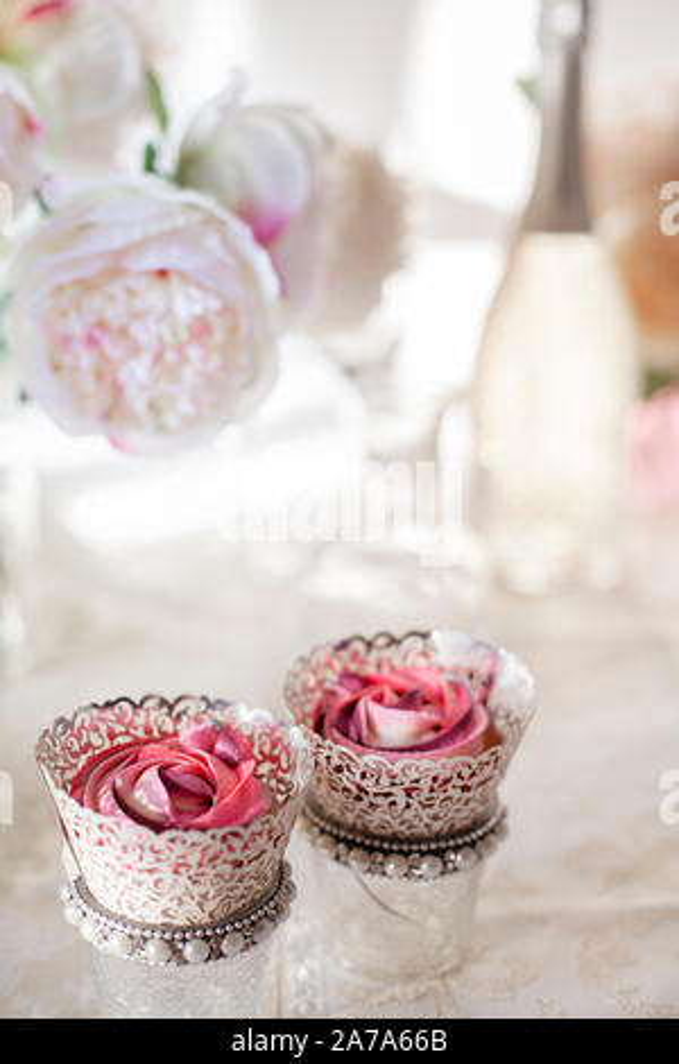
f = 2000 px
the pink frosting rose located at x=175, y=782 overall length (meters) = 0.058
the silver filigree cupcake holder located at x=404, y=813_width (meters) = 0.065
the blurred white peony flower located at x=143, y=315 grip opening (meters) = 0.100
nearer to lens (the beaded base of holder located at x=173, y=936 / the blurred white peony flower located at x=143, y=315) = beaded base of holder
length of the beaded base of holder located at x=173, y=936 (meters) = 0.067
